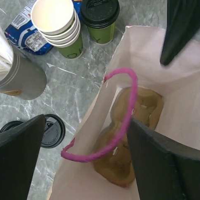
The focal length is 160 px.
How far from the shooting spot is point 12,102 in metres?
0.457

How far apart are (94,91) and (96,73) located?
0.052 metres

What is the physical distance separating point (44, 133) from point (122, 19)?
1.274 ft

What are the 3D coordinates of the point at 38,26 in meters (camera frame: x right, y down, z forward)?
(-0.120, -0.144, 0.312)

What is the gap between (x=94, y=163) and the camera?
374 mm

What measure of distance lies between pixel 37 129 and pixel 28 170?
32 millimetres

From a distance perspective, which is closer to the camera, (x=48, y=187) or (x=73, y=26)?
(x=73, y=26)

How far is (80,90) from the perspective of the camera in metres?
0.446

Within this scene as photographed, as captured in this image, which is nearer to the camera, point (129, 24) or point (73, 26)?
point (73, 26)

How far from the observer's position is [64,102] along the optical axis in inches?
17.47

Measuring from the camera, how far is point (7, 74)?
0.996 ft

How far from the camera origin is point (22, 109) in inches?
17.72

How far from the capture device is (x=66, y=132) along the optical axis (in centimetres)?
42.8

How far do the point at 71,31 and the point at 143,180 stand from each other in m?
0.312

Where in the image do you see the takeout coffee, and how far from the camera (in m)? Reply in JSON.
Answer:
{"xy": [100, 19], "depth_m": 0.350}

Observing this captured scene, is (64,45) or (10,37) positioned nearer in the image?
(64,45)

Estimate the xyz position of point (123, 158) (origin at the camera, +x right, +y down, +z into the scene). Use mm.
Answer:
(53, 135, 377)

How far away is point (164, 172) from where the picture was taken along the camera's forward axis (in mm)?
76

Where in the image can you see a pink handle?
(133, 97)
